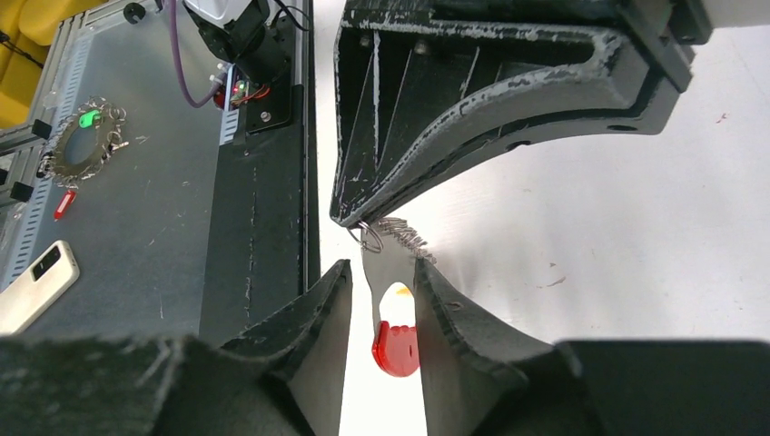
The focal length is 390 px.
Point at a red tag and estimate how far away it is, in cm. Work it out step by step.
Position in the image: (394, 347)
Endpoints: (395, 326), (395, 376)
Apparent span = 376 - 326 = 50 px
Actual span: about 2.5 cm
Depth = focal length * actual span / apparent span = 390 * 2.5 / 50 = 19.5 cm
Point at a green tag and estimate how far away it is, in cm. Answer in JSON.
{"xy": [89, 117], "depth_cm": 65.4}
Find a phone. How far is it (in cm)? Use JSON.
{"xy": [46, 279], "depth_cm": 54.6}
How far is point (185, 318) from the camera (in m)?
0.461
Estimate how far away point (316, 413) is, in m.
0.071
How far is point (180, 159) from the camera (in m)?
0.560
